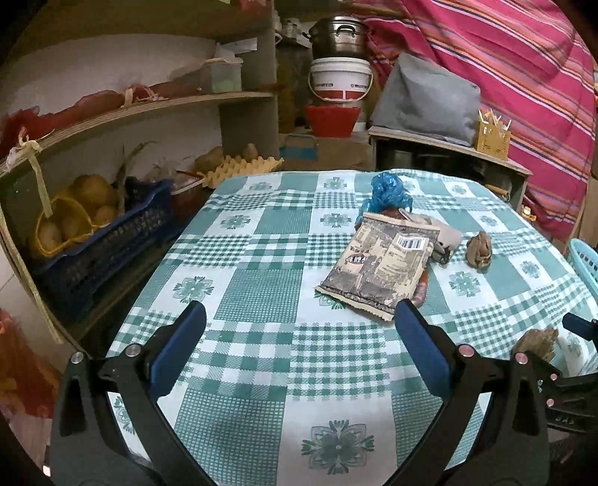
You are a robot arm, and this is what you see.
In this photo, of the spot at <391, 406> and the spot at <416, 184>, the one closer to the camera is the spot at <391, 406>.
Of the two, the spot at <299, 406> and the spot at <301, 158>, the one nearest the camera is the spot at <299, 406>.
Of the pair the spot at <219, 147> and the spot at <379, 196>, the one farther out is the spot at <219, 147>.
